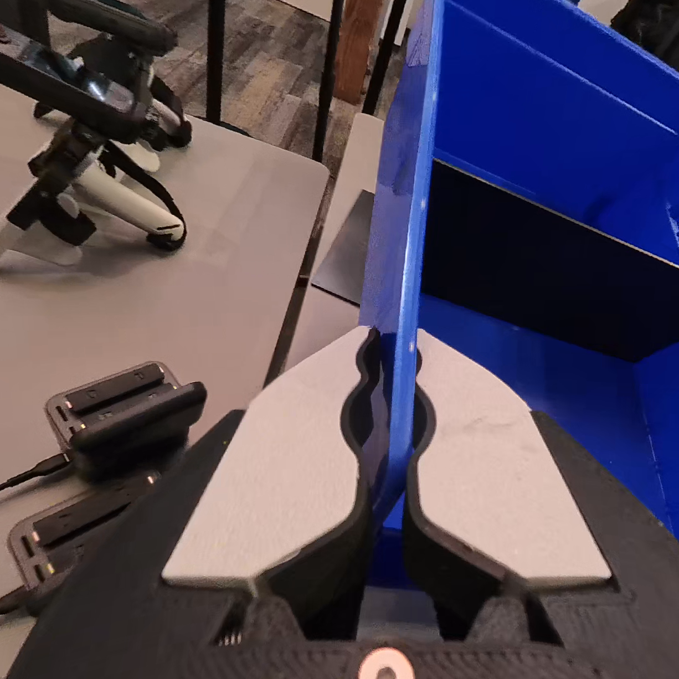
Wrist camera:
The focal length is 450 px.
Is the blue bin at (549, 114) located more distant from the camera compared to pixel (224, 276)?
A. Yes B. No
B
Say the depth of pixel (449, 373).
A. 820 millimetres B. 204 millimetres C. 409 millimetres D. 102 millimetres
D
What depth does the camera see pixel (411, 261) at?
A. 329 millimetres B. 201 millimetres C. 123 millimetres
C
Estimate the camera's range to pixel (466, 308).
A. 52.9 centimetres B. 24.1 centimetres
B
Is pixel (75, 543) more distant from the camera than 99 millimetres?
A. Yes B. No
A
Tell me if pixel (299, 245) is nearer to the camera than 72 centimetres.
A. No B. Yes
B
